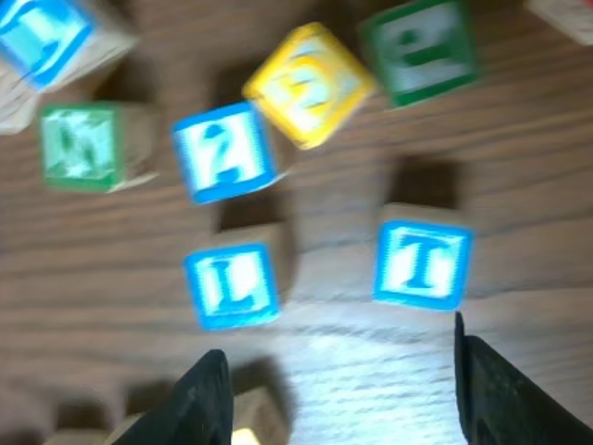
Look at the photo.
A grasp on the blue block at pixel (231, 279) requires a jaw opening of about 0.032 meters.
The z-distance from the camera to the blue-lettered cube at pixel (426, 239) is 0.161 meters.
